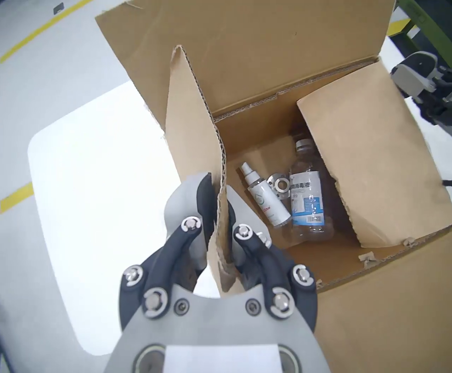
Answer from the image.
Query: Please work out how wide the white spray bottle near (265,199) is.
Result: ~0.037 m
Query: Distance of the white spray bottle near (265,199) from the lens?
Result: ~0.311 m
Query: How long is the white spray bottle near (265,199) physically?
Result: ~0.137 m
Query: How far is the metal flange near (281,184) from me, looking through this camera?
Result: ~0.343 m
